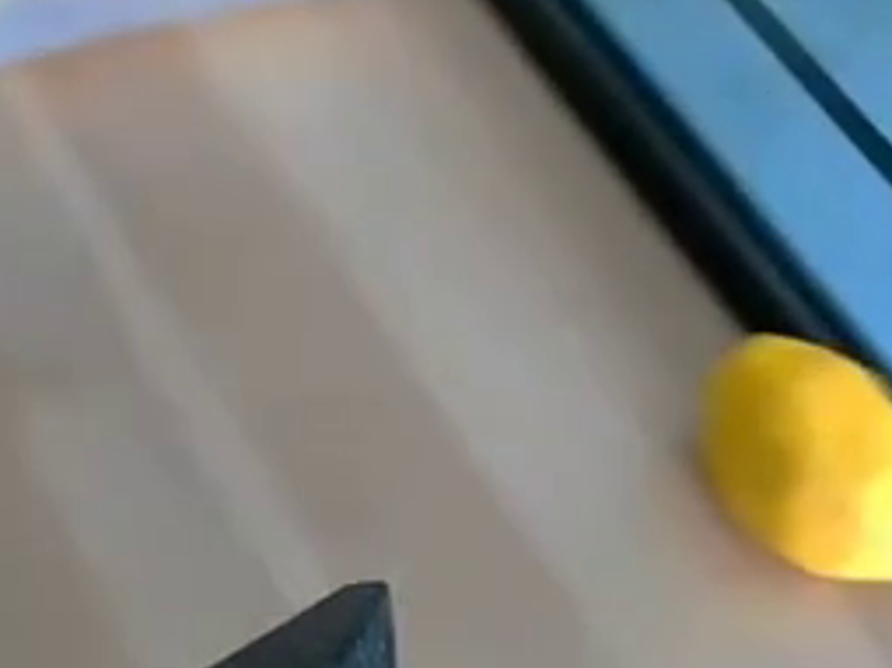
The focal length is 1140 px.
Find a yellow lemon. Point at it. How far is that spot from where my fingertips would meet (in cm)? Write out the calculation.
Where the fingertips would meet: pixel (689, 648), depth ≈ 10.9 cm
Yellow lemon: pixel (827, 470), depth ≈ 27.6 cm
Forward = object depth - fingertip depth = 27.6 - 10.9 = 16.7 cm
Right of the fingertips ≈ 5.0 cm
Down from the fingertips ≈ -1.5 cm
Straight-line distance = √(forward² + right² + down²) = √(16.7² + 5.0² + (-1.5)²) = 17.5 cm
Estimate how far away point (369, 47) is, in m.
0.349
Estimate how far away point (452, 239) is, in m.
0.322
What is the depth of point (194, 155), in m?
0.307
